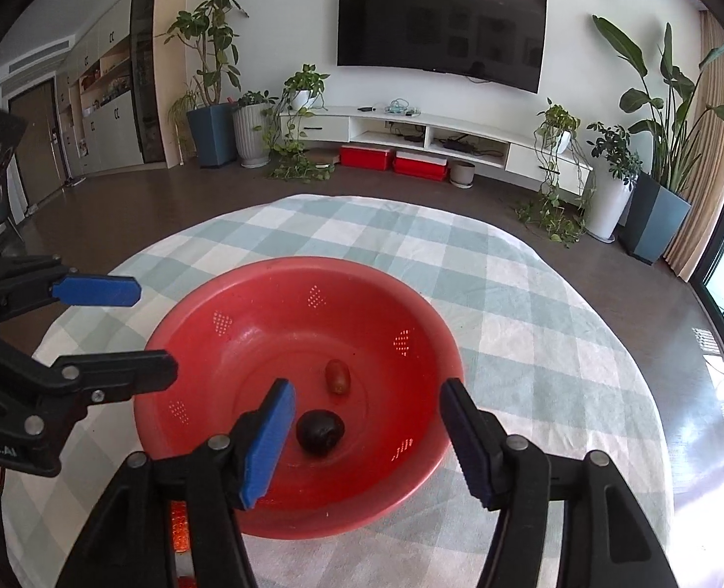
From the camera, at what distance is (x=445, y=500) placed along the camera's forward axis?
147mm

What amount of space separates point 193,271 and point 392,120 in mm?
1693

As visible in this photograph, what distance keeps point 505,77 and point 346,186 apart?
127.7 cm

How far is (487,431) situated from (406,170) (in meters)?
2.030

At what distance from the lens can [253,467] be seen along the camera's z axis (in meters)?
0.068

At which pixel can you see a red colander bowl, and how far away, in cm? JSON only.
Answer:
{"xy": [267, 320], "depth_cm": 23.5}

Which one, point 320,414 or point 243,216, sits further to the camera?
point 243,216

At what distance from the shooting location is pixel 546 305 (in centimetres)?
28.6

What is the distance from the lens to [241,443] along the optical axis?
0.244 ft

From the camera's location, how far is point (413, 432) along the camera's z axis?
0.496 feet

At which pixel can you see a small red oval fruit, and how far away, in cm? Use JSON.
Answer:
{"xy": [337, 377], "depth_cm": 20.1}

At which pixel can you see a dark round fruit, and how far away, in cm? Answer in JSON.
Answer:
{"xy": [320, 431], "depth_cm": 16.2}

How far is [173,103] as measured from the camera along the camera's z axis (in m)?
2.042

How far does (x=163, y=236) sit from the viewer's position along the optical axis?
4.549 ft

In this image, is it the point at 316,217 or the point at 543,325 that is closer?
the point at 543,325

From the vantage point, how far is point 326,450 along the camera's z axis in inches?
6.50

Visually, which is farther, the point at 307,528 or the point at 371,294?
the point at 371,294

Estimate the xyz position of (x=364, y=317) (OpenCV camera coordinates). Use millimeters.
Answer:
(2, 18, 228)

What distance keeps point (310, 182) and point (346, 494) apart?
1.867m

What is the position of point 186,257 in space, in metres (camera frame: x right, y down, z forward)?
(-0.217, -0.047, 0.326)
